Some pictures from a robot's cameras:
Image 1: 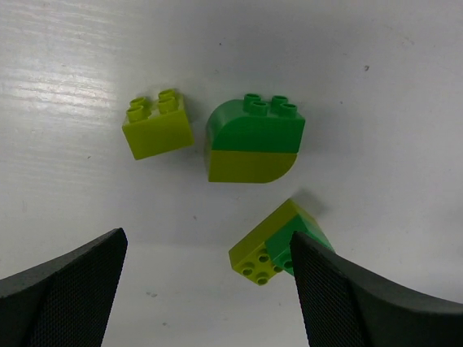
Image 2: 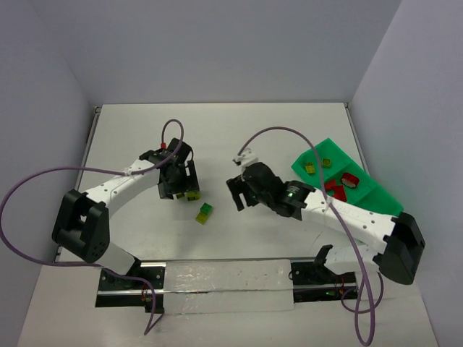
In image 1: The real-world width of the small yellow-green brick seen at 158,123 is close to 32 millimeters.
